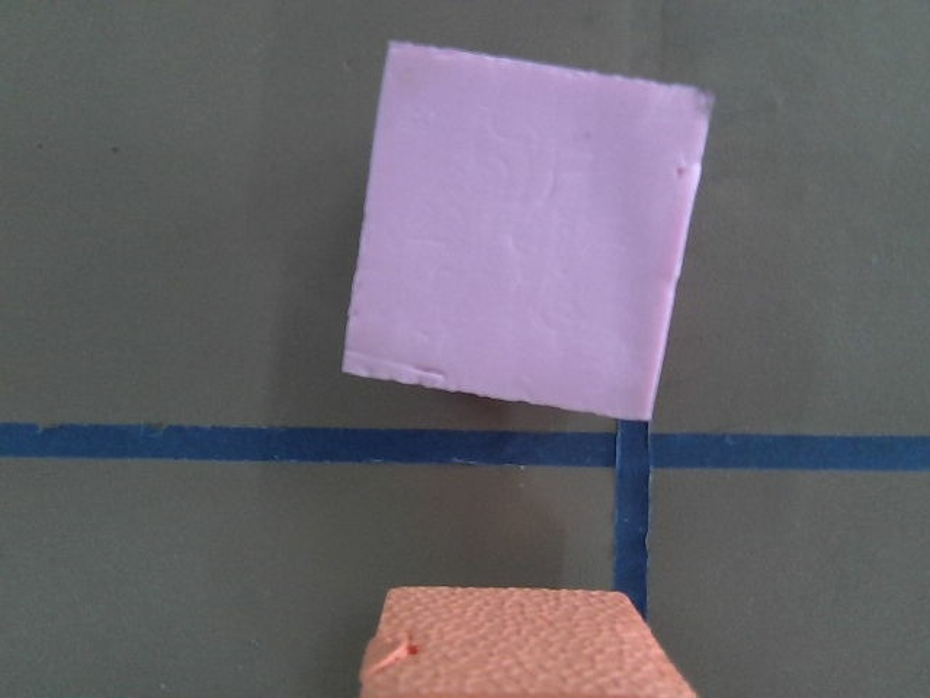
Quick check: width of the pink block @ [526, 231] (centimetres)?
6.1
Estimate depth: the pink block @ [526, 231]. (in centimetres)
12.7
